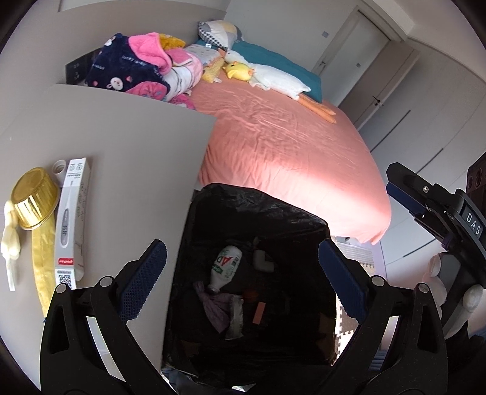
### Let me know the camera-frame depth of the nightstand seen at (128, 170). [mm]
I'd estimate 219 millimetres.

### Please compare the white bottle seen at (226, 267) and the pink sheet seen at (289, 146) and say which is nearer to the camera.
The white bottle is the nearer one.

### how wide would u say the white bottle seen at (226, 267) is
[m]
Approximately 0.062 metres.

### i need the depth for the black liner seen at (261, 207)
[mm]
Maybe 411 millimetres.

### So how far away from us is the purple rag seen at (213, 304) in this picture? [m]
It's 0.404 metres away.

